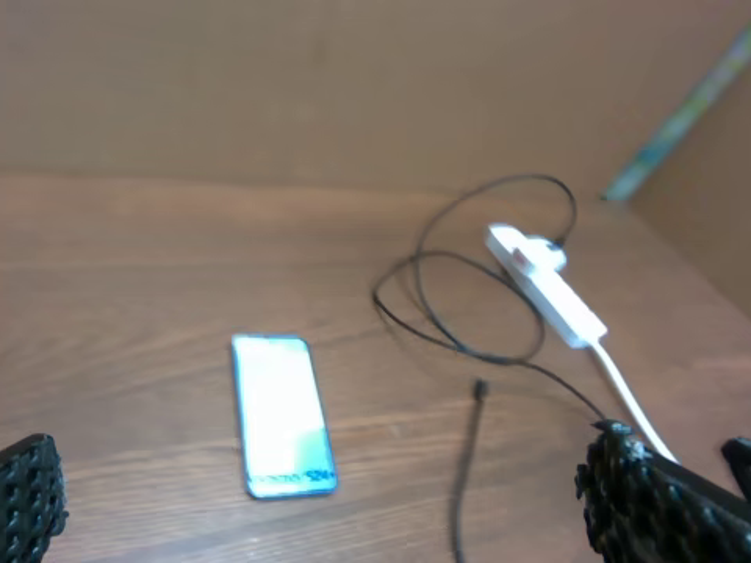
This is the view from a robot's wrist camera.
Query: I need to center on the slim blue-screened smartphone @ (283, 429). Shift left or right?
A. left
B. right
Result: A.
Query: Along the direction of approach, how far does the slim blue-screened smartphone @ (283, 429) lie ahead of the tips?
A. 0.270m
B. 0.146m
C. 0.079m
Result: A.
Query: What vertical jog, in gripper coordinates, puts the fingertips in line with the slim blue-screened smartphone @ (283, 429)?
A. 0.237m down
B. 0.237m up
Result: A.
